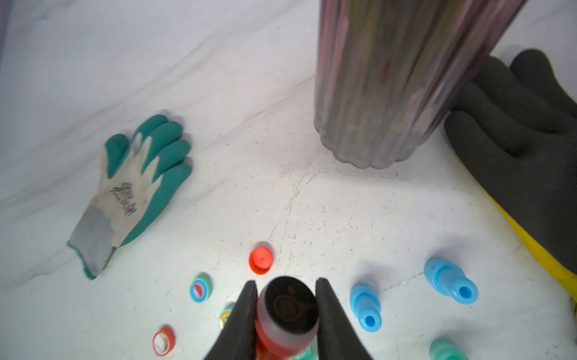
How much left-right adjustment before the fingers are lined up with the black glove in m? Right by 0.182 m
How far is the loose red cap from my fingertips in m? 0.137 m
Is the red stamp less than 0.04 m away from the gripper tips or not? Yes
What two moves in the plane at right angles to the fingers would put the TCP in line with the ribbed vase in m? Right by 0.047 m, up by 0.078 m
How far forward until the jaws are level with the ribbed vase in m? 0.035 m
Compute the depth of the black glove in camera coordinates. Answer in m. 0.160 m
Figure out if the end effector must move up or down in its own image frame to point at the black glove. Up
